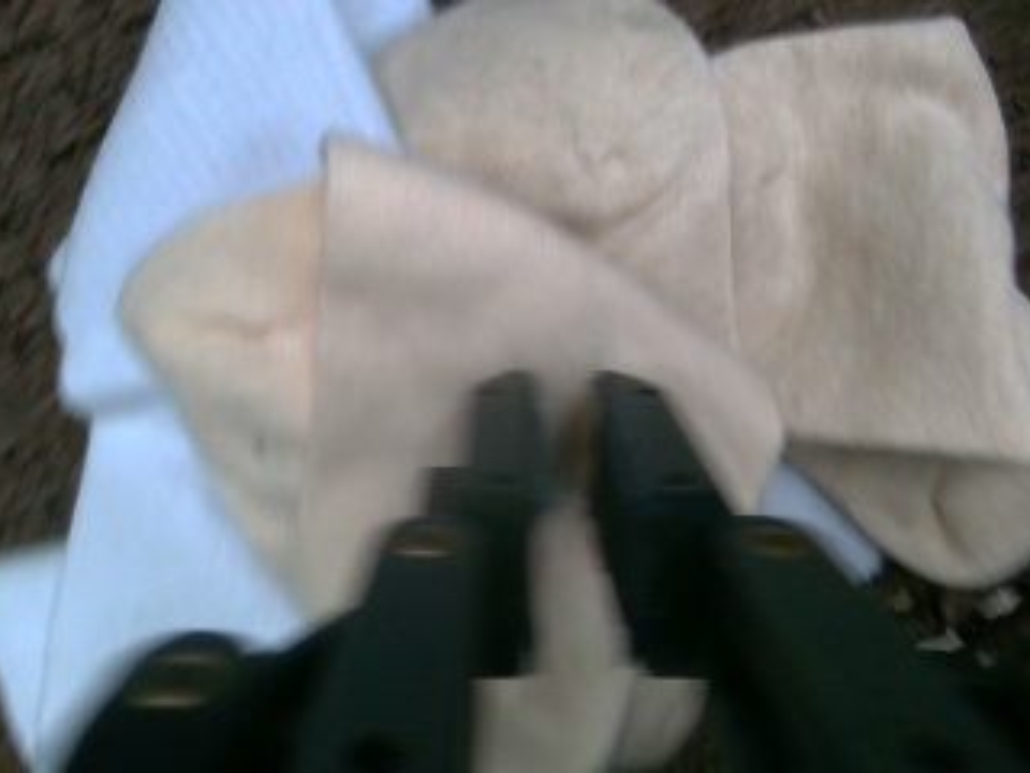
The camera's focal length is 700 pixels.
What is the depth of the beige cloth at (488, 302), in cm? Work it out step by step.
Real size ≈ 15.2 cm
Endpoints: (127, 320), (1011, 277)
Size in pixels = √((1011 − 127)² + (320 − 277)²) = 885 px
Distance from the camera = focal length × real size / size in pixels = 700 × 15.2 / 885 = 12.0 cm
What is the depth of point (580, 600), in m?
0.10
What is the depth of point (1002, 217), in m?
0.12
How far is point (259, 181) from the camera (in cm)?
12.0
